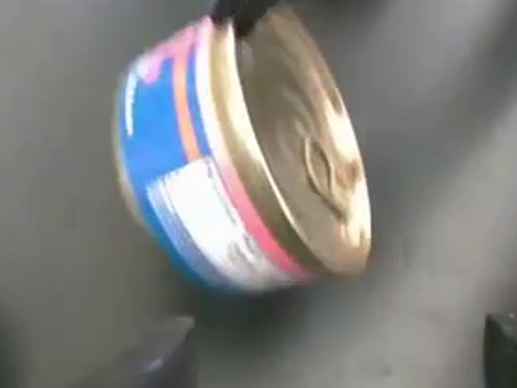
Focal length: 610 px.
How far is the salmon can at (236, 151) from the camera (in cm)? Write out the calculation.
Actual span ≈ 7.5 cm
Opposite edges: (208, 20), (266, 289)
Span in pixels = √((266 − 208)² + (289 − 20)²) = 275 px
Depth = focal length × actual span / span in pixels = 610 × 7.5 / 275 = 16.6 cm
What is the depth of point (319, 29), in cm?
31.8
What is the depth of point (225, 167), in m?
0.154
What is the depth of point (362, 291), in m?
0.270
